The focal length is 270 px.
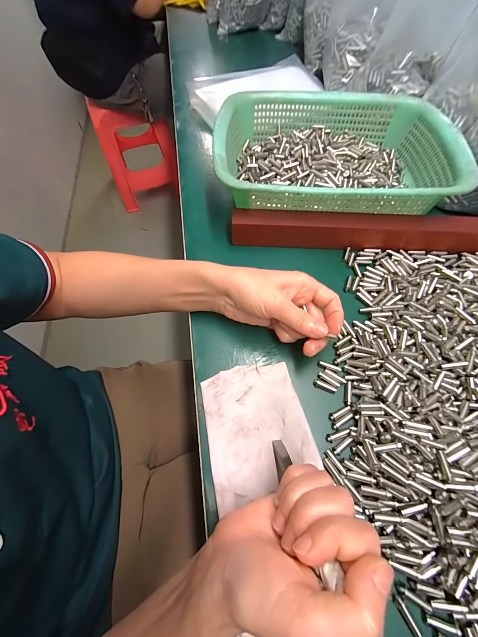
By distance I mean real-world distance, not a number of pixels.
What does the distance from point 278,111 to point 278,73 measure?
0.693 feet

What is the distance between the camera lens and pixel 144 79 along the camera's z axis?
36.92 inches

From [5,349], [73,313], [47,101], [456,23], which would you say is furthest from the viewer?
[47,101]

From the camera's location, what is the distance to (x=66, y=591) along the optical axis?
25.8cm

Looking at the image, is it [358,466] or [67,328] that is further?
[67,328]

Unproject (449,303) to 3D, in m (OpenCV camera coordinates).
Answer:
(0.215, -0.017, 0.269)

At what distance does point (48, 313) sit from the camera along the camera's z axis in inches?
11.76

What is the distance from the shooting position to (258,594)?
13.5 cm

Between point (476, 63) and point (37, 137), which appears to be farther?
point (37, 137)

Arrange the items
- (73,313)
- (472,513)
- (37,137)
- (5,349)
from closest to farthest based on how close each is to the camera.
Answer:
1. (472,513)
2. (5,349)
3. (73,313)
4. (37,137)

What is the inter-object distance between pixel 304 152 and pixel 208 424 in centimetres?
35.9

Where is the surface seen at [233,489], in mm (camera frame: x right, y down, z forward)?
(-4, 133, 222)

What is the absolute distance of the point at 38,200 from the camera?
140.9 cm

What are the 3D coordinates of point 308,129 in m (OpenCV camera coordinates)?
(0.109, -0.296, 0.398)

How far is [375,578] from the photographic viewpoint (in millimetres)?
128

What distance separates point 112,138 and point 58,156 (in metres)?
0.31

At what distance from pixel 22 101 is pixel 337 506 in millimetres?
1554

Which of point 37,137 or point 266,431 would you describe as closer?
point 266,431

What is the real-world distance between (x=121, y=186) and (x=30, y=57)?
0.54 meters

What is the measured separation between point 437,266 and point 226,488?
1.065 ft

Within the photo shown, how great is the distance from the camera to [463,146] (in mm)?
295

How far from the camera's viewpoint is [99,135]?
1138 millimetres

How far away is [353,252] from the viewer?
0.33 metres
